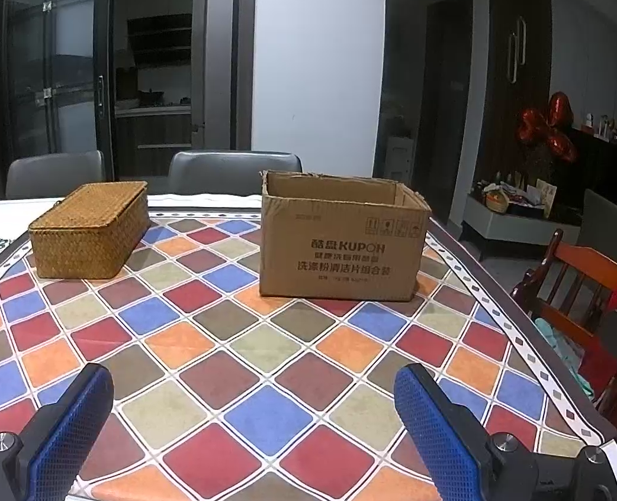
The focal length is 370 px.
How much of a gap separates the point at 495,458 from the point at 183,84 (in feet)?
12.776

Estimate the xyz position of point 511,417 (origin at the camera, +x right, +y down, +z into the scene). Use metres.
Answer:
(0.238, 0.182, 0.337)

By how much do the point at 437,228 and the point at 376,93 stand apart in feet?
3.156

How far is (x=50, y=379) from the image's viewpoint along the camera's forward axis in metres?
0.309

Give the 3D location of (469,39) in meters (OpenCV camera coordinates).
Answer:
(1.384, -1.718, 2.423)

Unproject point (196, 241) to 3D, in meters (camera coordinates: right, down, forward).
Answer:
(-0.209, -0.017, 0.658)

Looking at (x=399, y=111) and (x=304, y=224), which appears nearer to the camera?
(x=304, y=224)

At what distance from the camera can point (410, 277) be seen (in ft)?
1.687

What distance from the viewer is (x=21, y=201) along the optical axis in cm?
81.6

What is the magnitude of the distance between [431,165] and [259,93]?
2.383m

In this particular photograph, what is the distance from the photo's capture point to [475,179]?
2.580m

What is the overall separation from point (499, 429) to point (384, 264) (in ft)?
0.881

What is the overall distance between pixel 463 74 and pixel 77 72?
110.64 inches

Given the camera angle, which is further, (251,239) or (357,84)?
(357,84)

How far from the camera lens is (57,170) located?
0.903 meters

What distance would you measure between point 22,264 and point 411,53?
387.2 centimetres

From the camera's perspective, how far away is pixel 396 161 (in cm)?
370.1

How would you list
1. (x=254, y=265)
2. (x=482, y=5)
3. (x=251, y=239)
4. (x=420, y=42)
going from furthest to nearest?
(x=420, y=42) > (x=482, y=5) > (x=251, y=239) > (x=254, y=265)

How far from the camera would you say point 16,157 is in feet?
4.917

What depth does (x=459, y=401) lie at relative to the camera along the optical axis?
359 millimetres

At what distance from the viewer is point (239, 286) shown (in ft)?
1.747

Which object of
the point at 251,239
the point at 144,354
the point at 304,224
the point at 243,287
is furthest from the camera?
the point at 251,239
